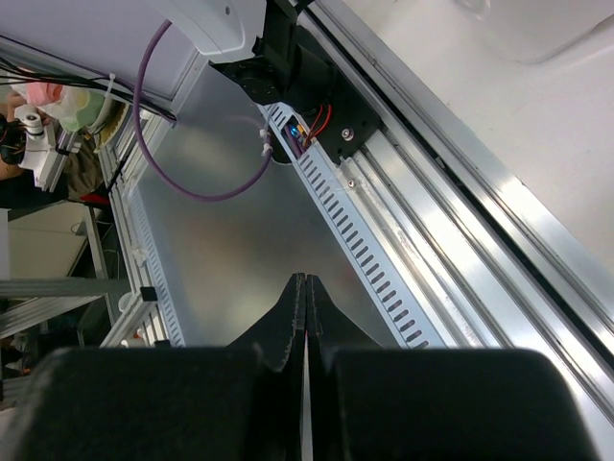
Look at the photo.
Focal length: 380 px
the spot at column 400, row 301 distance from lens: 36.3 centimeters
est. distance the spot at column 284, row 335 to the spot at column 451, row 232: 28.4 centimeters
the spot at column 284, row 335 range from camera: 8.7 centimeters
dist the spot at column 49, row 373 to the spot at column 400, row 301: 35.2 centimeters
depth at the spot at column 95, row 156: 135.6 centimeters
